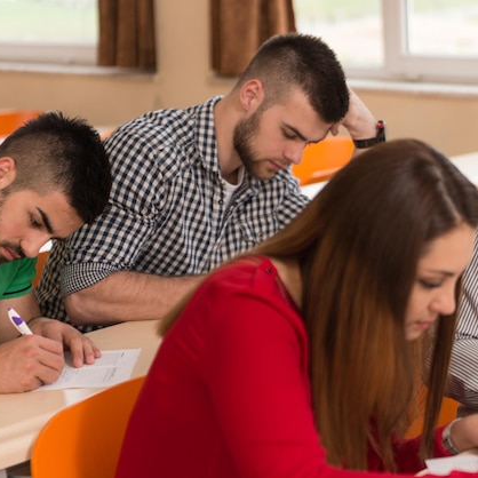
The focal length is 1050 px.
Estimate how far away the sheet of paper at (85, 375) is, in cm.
216.0
